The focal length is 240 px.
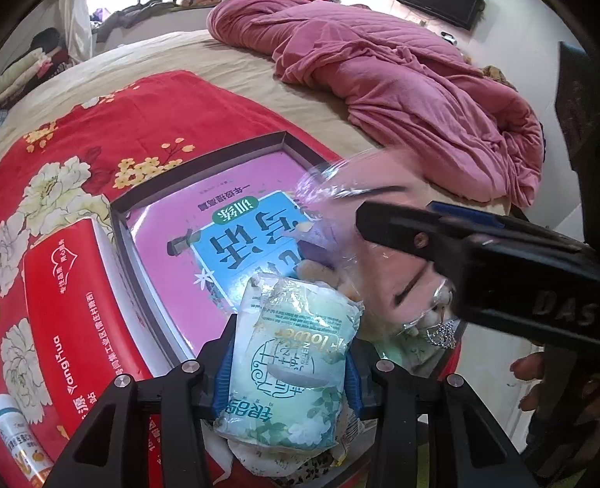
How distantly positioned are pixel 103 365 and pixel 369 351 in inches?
4.82

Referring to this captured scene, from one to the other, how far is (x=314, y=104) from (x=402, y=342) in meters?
0.452

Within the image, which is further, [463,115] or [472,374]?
[472,374]

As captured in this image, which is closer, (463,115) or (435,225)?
(435,225)

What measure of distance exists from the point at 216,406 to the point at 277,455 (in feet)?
0.172

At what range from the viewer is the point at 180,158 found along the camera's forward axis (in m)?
0.265

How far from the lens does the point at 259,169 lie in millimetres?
267

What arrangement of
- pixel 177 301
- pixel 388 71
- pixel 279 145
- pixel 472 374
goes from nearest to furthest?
pixel 177 301 → pixel 279 145 → pixel 388 71 → pixel 472 374

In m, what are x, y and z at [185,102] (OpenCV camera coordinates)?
(-0.201, -0.258, 0.343)

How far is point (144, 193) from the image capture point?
20.1 cm

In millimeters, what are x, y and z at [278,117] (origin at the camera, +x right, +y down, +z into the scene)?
(-32, -202, 343)

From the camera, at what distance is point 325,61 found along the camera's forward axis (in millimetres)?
370

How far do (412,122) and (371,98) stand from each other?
80 mm

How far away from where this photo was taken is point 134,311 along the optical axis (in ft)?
0.370

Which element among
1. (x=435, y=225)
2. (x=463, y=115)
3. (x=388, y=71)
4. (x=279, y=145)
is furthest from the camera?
(x=463, y=115)

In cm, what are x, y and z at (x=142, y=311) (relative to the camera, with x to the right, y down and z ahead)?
(-10.9, 4.5, 13.5)

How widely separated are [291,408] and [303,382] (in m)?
0.011

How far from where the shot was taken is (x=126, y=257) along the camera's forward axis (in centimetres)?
16.2

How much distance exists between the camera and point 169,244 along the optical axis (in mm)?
196

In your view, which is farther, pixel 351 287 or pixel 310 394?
pixel 351 287

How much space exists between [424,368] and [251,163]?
28.2 centimetres

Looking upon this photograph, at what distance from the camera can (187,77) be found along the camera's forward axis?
39.6cm

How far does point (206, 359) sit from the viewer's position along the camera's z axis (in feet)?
0.249
